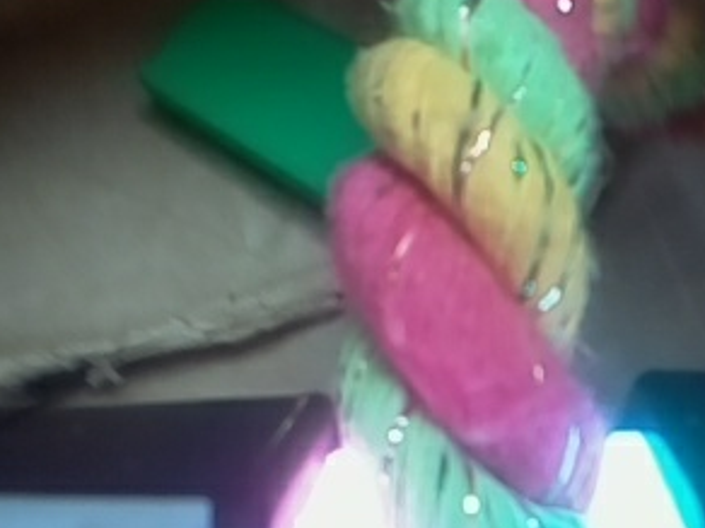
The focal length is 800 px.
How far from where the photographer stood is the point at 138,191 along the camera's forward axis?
17.3cm

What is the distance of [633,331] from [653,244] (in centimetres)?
1.7

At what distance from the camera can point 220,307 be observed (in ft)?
0.527

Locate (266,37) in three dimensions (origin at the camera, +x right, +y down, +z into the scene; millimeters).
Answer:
(-18, -46, 161)

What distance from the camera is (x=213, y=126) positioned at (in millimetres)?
159

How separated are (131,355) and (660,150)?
0.360ft

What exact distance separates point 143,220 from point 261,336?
3.6 centimetres

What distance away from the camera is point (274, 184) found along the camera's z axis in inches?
6.67

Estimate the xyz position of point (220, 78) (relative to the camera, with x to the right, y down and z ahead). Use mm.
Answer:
(-27, -37, 160)

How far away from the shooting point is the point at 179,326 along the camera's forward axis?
0.523 ft

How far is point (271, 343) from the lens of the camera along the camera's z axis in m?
0.161

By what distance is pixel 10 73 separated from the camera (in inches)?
7.12

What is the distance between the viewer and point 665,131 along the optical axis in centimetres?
15.0

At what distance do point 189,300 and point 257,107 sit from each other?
41 millimetres
